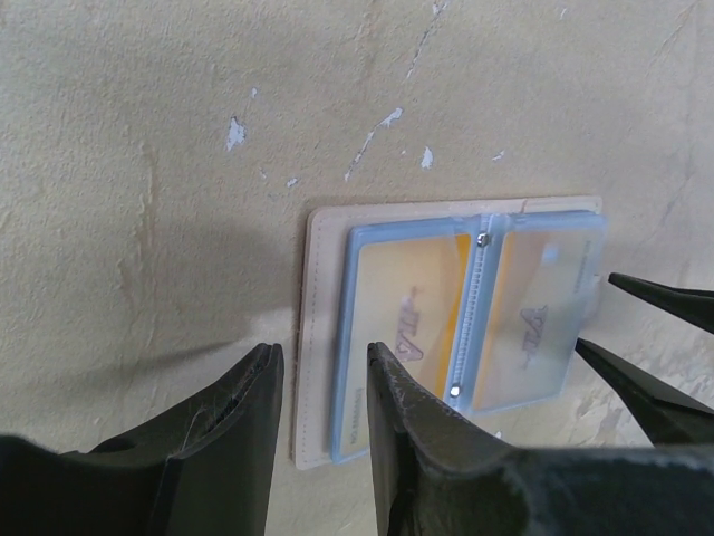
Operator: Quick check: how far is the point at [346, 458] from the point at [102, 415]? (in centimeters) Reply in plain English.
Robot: It comes to 10.0cm.
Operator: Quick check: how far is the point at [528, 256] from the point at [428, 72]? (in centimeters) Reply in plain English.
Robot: It comes to 9.8cm.
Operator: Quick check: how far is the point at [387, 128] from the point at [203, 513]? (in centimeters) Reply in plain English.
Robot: It comes to 12.9cm.
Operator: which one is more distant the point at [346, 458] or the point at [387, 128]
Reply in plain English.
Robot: It's the point at [346, 458].
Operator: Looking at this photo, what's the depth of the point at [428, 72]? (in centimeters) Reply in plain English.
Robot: 16.2cm.
